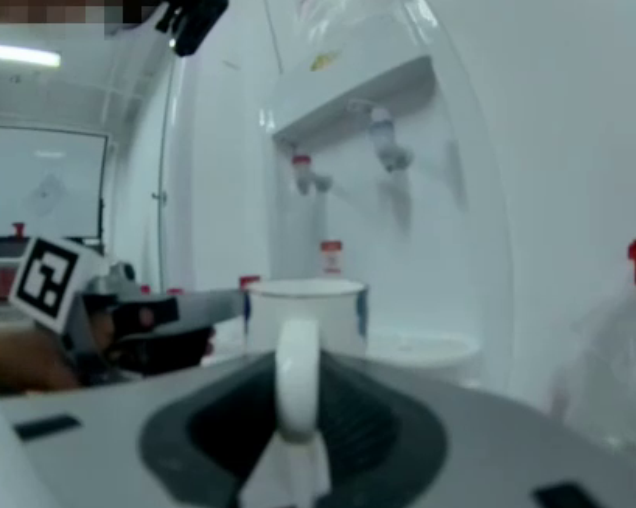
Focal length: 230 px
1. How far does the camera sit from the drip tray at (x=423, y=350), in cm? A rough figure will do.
20 cm or so.
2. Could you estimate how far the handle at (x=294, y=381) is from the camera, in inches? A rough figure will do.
Looks like 4 in.
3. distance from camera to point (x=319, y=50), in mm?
260 mm or so.
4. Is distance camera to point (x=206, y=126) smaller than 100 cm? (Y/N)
Y
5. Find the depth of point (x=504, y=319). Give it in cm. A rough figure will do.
It's about 17 cm away.
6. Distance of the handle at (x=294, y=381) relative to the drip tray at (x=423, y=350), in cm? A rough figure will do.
That's roughly 16 cm.
